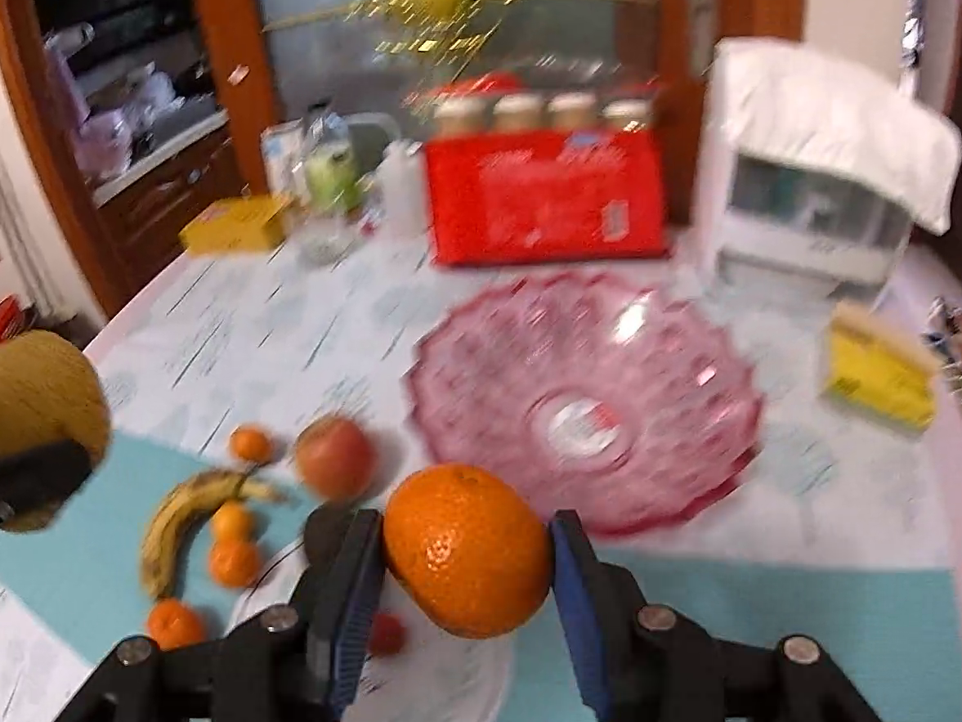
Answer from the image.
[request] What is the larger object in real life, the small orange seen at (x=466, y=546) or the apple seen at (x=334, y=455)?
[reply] apple
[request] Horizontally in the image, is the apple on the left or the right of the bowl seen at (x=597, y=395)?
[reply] left
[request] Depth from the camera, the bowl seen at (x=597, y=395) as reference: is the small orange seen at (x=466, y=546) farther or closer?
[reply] closer
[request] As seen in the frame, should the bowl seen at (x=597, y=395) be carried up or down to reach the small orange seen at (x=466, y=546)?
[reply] down
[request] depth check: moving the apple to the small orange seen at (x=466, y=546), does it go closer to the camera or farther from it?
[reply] closer
